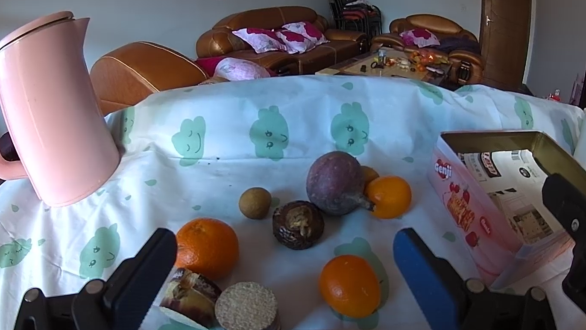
Q: How far is the small brown longan from where the picture was taken?
A: approx. 205 mm
Q: Guess how far the purple passion fruit is from the lens.
A: approx. 186 mm
Q: Width of the small brown longan please.
A: approx. 26 mm
